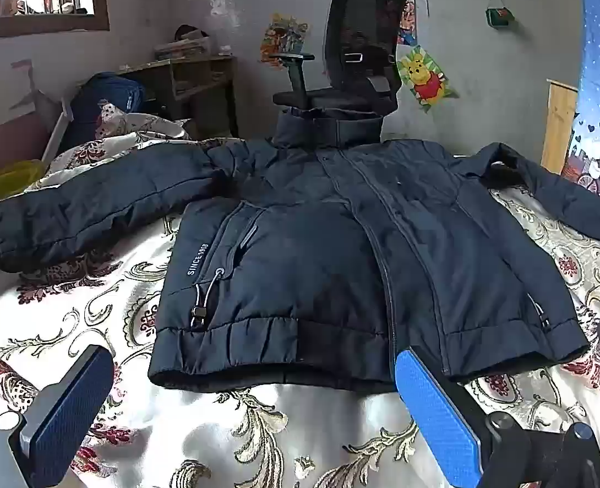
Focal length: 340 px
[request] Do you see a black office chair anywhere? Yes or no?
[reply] Yes.
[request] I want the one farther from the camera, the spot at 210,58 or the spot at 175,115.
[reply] The spot at 210,58.
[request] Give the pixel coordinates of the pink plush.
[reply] I can't answer that: there isn't a pink plush in the photo.
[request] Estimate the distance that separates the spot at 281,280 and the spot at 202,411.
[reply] Roughly 11.1 cm.
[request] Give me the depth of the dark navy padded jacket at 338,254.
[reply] Roughly 28.7 cm.
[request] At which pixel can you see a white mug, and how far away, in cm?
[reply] The camera can't see the white mug from here.
